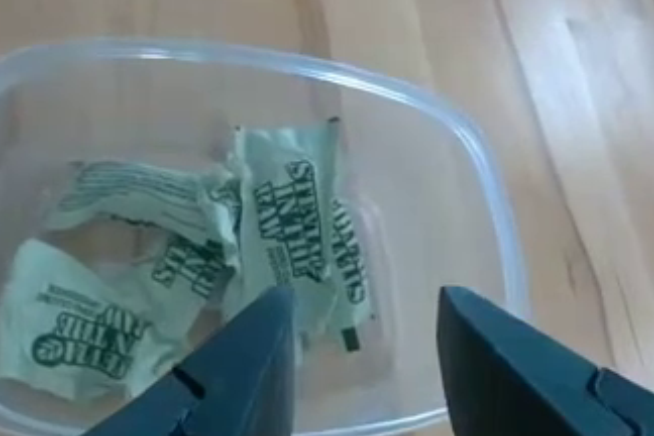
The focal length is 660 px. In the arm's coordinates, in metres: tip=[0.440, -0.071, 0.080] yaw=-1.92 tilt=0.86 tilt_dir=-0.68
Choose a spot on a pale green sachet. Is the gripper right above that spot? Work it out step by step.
Pale green sachet: pixel (172, 200)
Spot straight below the gripper: (244, 404)
Offset right in the picture ≈ -0.029 m
Offset up in the picture ≈ 0.047 m
Picture right, in the arm's axes = (cos(yaw), sin(yaw)) = (cos(-1.92), sin(-1.92)) = (-0.342, -0.940)
Picture up, in the arm's axes = (-sin(yaw), cos(yaw)) = (0.940, -0.342)
Move = offset right × picture right + offset up × picture up = -0.029 × (-0.342, -0.940) + 0.047 × (0.940, -0.342) = (0.054, 0.011) m
New position = tip + move = (0.440, -0.071) + (0.054, 0.011) = (0.494, -0.060) m
Length of the move = √(0.054² + 0.011²) = 0.055 m
Lined up (within 0.02 m)? 0.055 ≥ 0.02, so no
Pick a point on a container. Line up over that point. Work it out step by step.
Container: pixel (91, 99)
Spot straight below the gripper: (244, 404)
Offset right in the picture ≈ -0.053 m
Offset up in the picture ≈ 0.085 m
Picture right, in the arm's axes = (cos(yaw), sin(yaw)) = (cos(-1.92), sin(-1.92)) = (-0.342, -0.940)
Picture up, in the arm's axes = (-sin(yaw), cos(yaw)) = (0.940, -0.342)
Move = offset right × picture right + offset up × picture up = -0.053 × (-0.342, -0.940) + 0.085 × (0.940, -0.342) = (0.098, 0.021) m
New position = tip + move = (0.440, -0.071) + (0.098, 0.021) = (0.538, -0.050) m
Length of the move = √(0.098² + 0.021²) = 0.100 m
Lined up already (within 0.02 m)? 0.100 ≥ 0.02, so no
